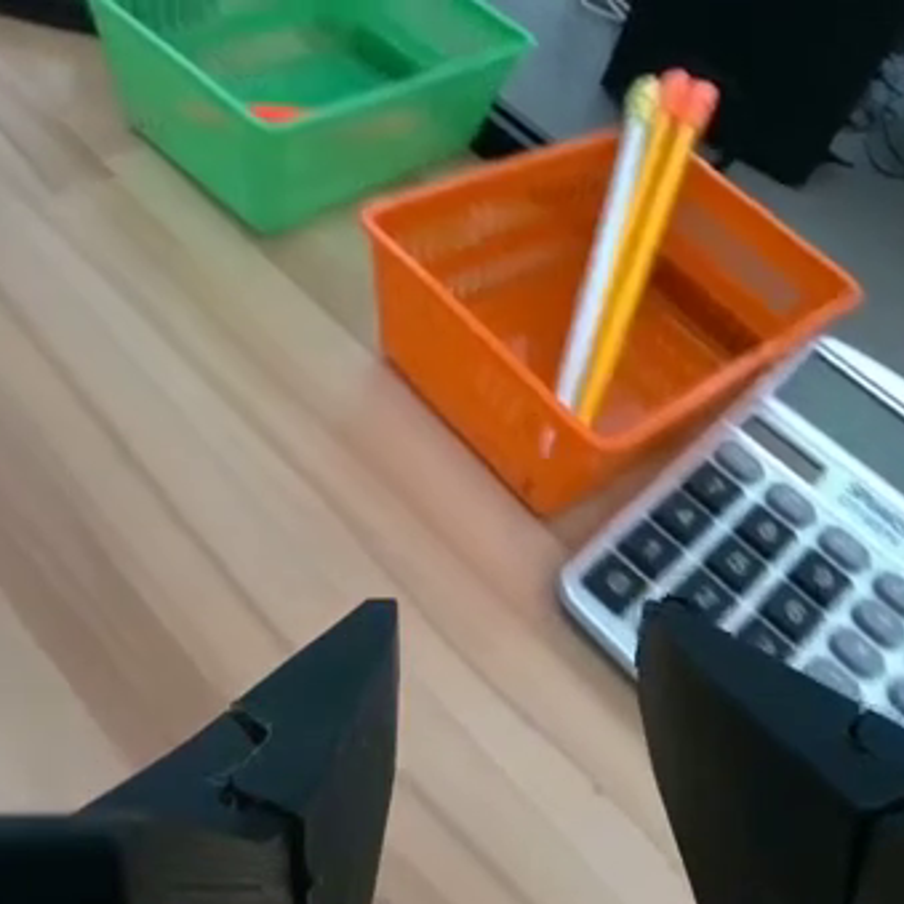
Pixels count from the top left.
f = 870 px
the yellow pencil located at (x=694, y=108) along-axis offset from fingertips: 27.1 cm
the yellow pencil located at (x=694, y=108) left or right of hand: Right
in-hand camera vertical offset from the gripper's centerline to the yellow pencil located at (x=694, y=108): 7.5 cm up
